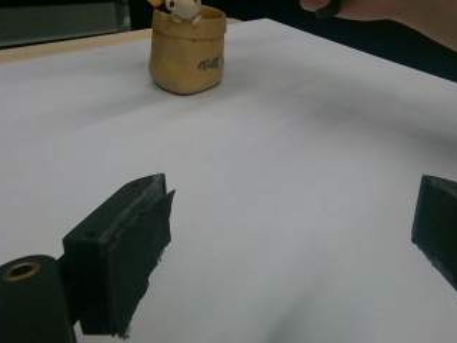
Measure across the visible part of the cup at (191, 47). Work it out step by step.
True span ≈ 7.4 cm
Edges: (152, 47), (223, 47)
Span in pixels = 223 - 152 = 71 px
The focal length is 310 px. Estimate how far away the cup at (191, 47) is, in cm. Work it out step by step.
Distance = focal length × true span / span in pixels = 310 × 7.4 / 71 = 32.3 cm
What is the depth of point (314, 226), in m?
0.22
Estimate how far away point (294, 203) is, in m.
0.24
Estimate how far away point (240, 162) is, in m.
0.27
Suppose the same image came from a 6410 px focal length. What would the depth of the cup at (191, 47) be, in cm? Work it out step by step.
Distance = focal length × true span / span in pixels = 6410 × 7.4 / 71 = 668.1 cm
